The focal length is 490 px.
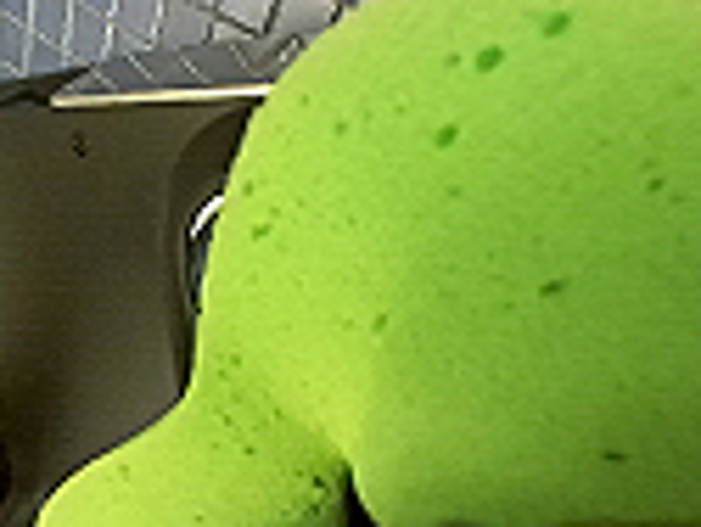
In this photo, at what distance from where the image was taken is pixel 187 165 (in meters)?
0.15

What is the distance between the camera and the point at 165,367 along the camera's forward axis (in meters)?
0.19

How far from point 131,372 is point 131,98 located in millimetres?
109

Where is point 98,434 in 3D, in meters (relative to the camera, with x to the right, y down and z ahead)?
(-0.117, 0.080, 0.216)

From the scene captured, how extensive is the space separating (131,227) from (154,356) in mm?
52

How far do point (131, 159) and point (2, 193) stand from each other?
0.08 meters

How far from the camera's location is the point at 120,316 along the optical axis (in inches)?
7.39

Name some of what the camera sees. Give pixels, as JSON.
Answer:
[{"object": "sponge", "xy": [518, 266]}]

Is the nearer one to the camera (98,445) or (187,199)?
(187,199)

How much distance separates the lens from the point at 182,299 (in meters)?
0.17

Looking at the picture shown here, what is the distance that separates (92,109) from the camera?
16.4 cm

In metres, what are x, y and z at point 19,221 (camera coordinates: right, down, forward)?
(-0.140, -0.018, 0.194)

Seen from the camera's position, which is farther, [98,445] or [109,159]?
[98,445]

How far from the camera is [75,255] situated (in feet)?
0.61

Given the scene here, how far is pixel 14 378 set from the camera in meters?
0.23

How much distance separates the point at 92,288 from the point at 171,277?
0.146 ft

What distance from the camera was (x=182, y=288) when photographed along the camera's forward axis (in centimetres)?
17.1
